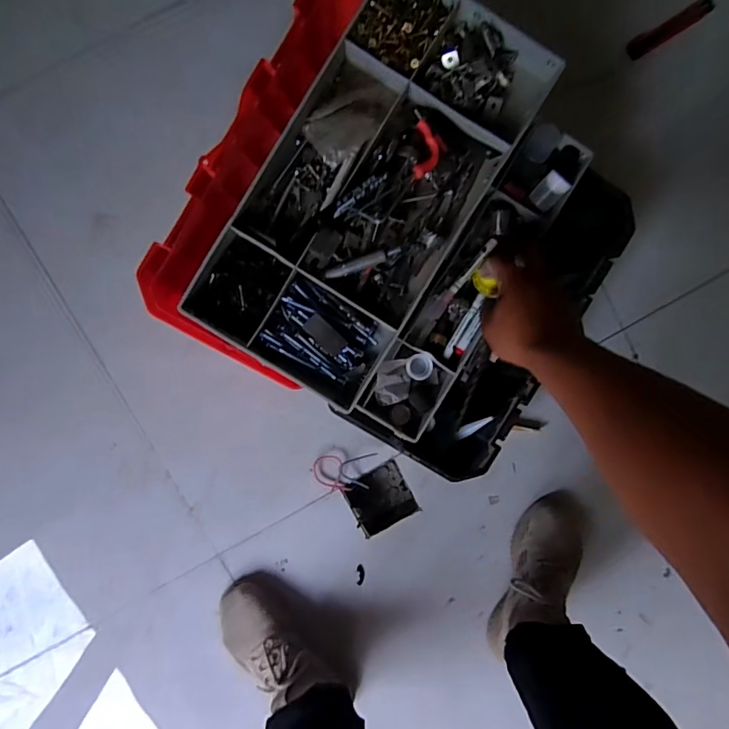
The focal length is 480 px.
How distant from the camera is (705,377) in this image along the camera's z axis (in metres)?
0.79

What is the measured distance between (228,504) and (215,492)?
2.9 centimetres

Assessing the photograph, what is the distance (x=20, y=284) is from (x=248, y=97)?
46.9 cm

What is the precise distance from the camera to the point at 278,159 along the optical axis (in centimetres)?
49.9

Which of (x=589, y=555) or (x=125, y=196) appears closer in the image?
(x=125, y=196)

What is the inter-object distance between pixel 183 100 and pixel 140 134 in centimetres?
8.8

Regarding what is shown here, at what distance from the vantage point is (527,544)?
31.75 inches

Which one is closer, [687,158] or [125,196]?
[125,196]

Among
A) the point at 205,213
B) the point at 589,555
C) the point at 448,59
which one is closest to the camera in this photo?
the point at 448,59

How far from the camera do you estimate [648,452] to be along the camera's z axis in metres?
0.33

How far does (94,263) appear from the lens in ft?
2.50

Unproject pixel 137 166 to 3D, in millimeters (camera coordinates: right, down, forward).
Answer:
(-361, -315, 764)

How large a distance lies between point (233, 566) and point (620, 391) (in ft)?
2.22

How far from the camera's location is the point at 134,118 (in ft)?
2.48

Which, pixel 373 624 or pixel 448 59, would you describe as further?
pixel 373 624

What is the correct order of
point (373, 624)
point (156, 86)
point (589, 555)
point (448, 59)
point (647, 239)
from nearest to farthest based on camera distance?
point (448, 59) → point (156, 86) → point (373, 624) → point (589, 555) → point (647, 239)

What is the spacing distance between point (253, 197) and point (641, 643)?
3.182 ft

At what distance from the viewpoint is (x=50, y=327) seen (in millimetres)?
760

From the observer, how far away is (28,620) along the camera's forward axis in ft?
2.56

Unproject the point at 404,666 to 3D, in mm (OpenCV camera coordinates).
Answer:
(72, 535, 851)

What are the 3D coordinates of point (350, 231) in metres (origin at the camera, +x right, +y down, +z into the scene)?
(-0.015, -0.138, 0.497)

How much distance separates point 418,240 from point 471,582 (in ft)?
2.06

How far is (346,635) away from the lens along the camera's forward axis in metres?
0.83
